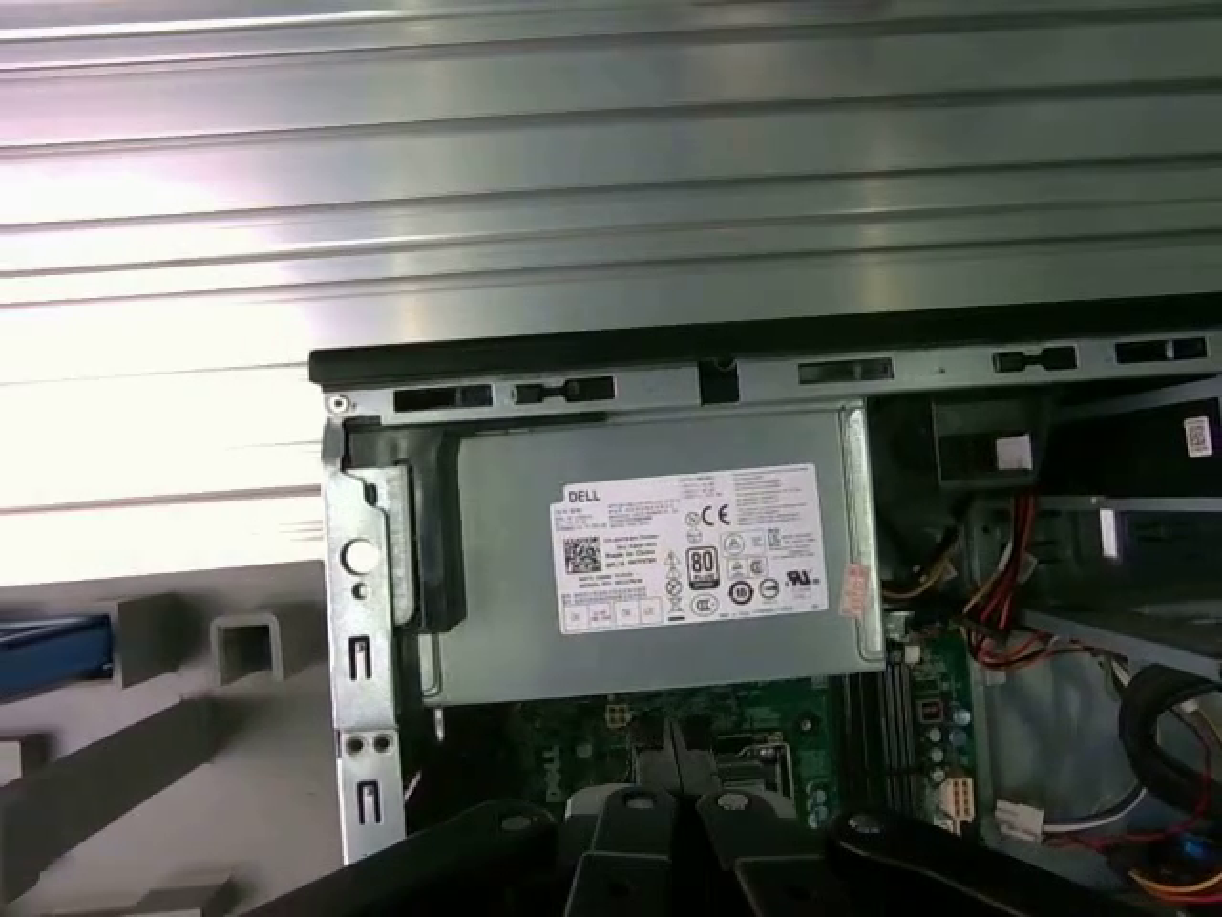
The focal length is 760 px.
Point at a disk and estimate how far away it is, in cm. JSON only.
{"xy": [48, 650], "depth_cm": 29.0}
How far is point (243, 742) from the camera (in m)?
0.360
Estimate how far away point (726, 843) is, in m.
0.106
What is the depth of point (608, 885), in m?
0.090
